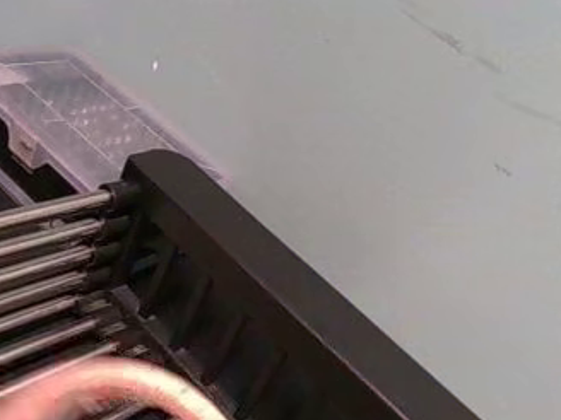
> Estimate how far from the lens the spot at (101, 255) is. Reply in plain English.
Around 30.6 cm.
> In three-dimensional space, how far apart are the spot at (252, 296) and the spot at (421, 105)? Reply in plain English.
Around 13.0 cm.
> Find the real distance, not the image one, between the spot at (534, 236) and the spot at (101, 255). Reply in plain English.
Estimated: 19.6 cm.
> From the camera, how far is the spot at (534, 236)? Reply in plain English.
I'd say 31.0 cm.
